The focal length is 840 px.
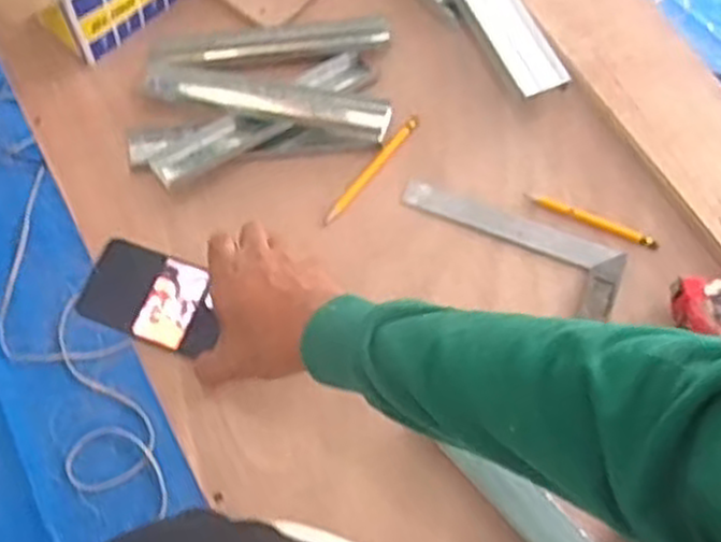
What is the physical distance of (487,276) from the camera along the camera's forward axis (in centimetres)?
71.5

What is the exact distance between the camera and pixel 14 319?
1.372m

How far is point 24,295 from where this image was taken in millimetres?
1386

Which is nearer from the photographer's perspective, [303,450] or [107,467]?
[303,450]

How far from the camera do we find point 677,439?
377mm

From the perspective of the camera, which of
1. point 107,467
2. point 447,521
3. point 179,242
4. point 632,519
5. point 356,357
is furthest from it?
point 107,467

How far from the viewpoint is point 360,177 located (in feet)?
2.439

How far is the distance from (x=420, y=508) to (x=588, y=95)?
0.408 m

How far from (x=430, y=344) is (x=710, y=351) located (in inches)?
6.19

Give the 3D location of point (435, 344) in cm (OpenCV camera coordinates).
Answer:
(4.4, 4.3, 48.9)

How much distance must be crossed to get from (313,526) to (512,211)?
32.2 centimetres

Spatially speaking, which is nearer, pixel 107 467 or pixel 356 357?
pixel 356 357

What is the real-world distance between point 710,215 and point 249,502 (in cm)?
45.9

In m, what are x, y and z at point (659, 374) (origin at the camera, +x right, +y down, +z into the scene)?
(0.141, 0.049, 0.396)

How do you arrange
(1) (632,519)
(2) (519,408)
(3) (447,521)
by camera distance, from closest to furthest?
1. (1) (632,519)
2. (2) (519,408)
3. (3) (447,521)

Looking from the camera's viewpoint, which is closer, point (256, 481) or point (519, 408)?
point (519, 408)

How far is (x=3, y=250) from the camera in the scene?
1.422m

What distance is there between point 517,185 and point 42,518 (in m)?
0.919

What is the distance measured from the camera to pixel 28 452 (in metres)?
1.302

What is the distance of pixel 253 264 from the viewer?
0.614 m

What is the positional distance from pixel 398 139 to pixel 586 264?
20.1 centimetres

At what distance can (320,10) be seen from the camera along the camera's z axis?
2.674ft

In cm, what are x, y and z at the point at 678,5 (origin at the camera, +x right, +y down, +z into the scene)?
(64.7, -53.8, 171.3)
